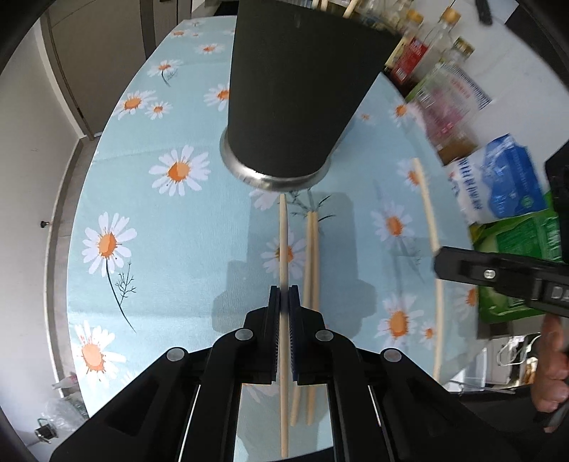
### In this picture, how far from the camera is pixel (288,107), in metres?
about 0.122 metres

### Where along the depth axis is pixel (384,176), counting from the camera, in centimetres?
about 24.7 centimetres

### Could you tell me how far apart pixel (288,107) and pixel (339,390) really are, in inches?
about 5.8 inches

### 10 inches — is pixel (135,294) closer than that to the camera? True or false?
true

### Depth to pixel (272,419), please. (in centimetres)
about 13.7 centimetres

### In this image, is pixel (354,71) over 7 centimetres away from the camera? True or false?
true

